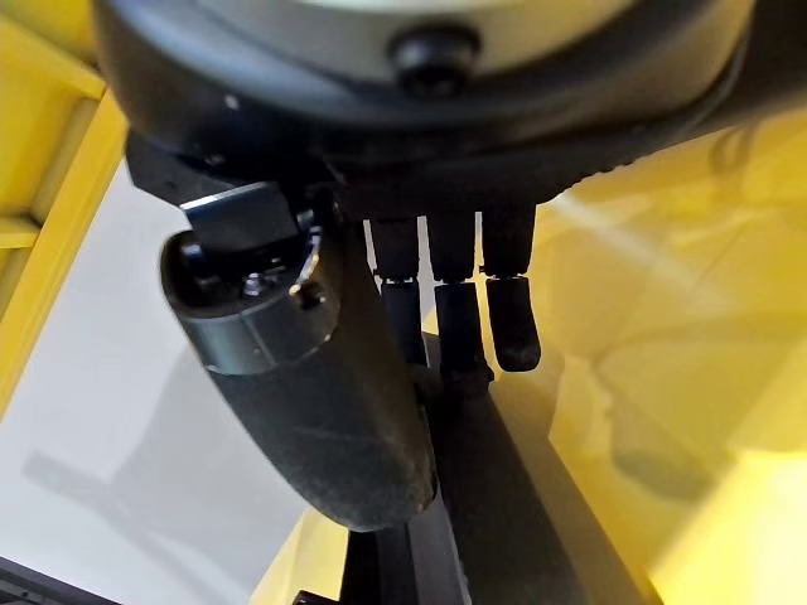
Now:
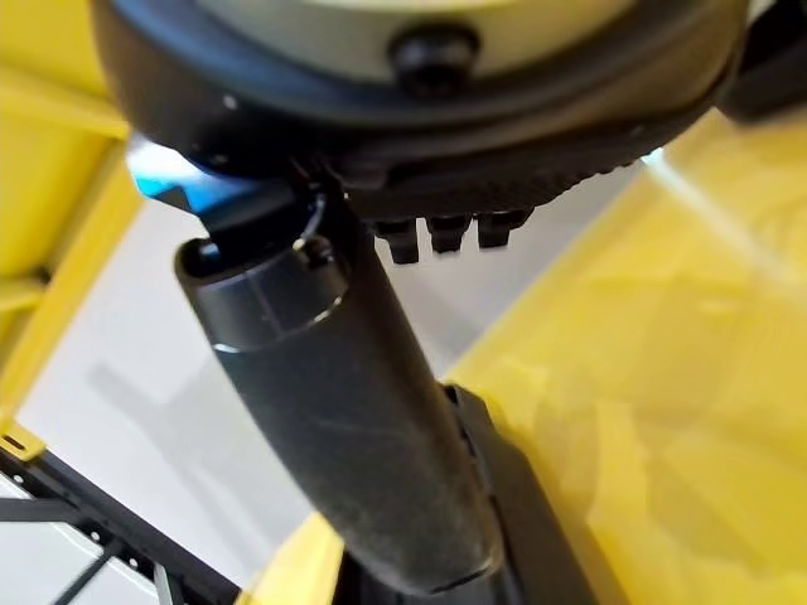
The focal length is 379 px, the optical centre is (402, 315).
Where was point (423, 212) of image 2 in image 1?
on the gripper
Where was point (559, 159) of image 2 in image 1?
on the gripper
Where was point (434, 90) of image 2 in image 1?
on the gripper
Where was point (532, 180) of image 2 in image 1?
on the gripper
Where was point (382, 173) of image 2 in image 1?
on the gripper
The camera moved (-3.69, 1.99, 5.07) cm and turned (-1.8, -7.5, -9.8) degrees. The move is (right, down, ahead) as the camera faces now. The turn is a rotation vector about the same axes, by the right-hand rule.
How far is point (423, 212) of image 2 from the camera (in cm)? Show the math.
In image 1: it moves with the camera, so can't triangulate
Depth by eye ≈ 7.3 cm
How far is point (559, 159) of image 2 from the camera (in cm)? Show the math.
In image 1: it moves with the camera, so can't triangulate
Depth by eye ≈ 5.5 cm
